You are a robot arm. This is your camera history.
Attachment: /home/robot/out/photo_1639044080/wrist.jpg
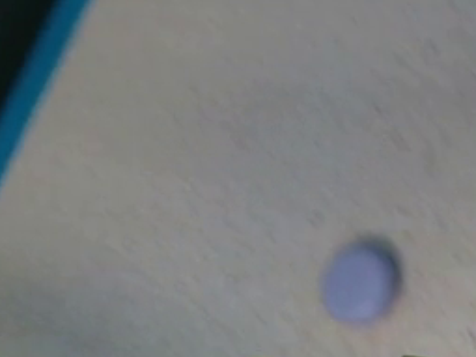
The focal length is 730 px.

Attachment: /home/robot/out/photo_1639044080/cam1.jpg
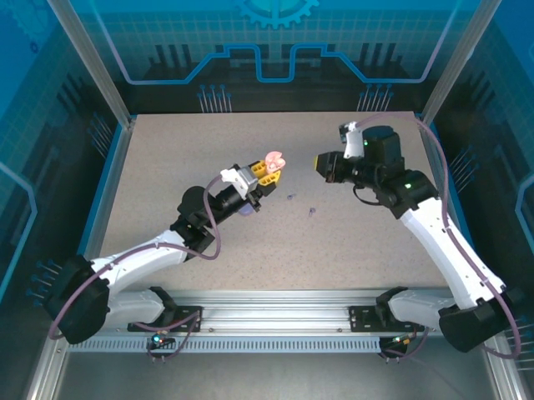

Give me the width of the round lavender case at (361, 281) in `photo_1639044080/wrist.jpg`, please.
approx. 5.2 cm
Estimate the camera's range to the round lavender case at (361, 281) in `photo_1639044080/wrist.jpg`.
approx. 43.9 cm
